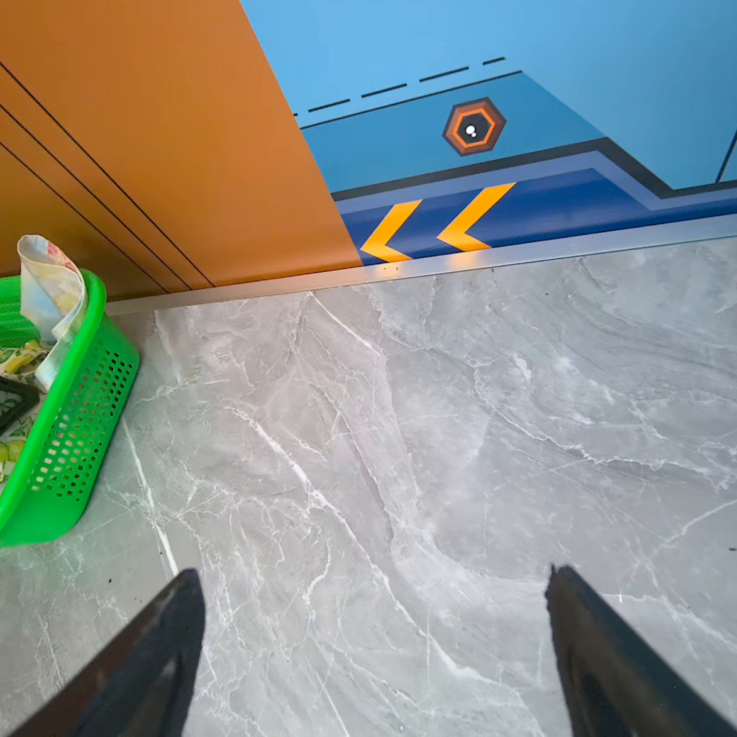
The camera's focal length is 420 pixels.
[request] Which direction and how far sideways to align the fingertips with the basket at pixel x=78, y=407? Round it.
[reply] left 0.28 m
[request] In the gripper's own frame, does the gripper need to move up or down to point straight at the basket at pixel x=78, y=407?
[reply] down
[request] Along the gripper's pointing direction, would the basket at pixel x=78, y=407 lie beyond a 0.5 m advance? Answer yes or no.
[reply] no
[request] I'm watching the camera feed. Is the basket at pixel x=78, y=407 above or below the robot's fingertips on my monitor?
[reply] above
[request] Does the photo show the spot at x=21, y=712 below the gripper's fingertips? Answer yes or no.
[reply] yes
